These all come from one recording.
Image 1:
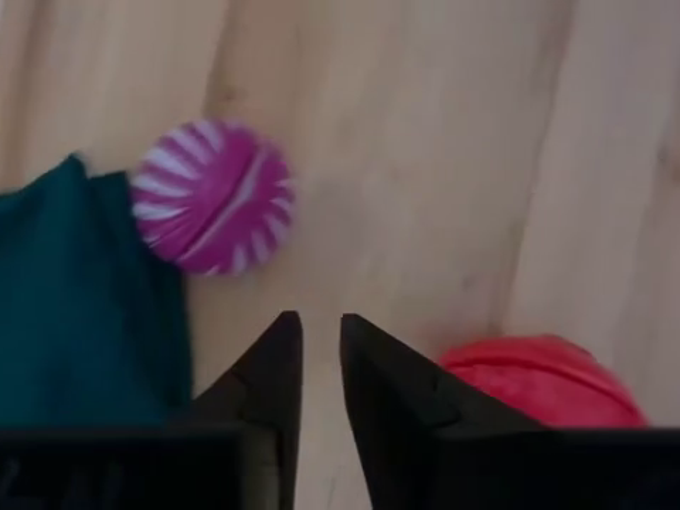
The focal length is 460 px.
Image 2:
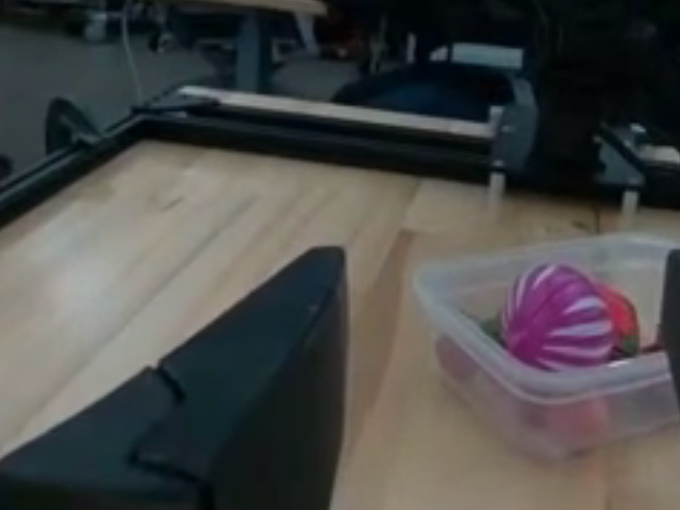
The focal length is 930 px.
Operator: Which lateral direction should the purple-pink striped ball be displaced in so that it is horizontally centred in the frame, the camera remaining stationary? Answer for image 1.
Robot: Right.
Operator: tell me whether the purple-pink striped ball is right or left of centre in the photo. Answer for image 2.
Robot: Right.
